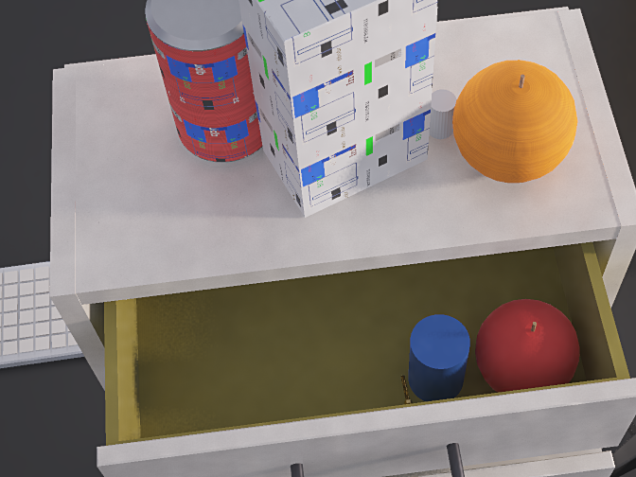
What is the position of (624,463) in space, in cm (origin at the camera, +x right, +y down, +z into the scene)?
(28.6, 21.0, 100.5)

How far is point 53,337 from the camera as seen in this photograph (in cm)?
128.4

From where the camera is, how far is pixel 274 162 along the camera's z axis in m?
0.706

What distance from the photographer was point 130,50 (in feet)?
4.985

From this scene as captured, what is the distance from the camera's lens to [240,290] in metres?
0.796

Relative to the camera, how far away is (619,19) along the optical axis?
4.939ft

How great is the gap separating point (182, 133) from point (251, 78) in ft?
0.249

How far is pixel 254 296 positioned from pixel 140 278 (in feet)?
0.427

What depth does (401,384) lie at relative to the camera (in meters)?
0.753

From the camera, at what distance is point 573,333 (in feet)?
2.326

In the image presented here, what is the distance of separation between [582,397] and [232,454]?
0.213m

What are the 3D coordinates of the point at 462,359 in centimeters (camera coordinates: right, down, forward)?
(9.3, 7.8, 69.4)

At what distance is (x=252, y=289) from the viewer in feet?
2.612

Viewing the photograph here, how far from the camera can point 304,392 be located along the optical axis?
0.754 metres

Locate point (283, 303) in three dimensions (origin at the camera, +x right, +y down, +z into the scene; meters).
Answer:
(-0.025, 0.047, 0.789)
